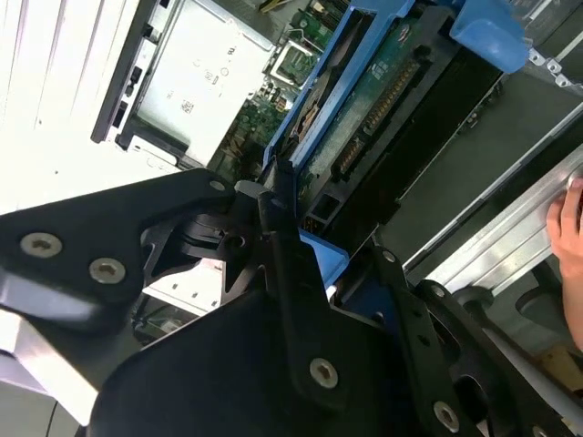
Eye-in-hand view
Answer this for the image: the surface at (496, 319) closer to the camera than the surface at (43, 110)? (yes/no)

No.

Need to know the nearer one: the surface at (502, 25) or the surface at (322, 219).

The surface at (502, 25).

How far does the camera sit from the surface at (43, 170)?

54.4 cm.

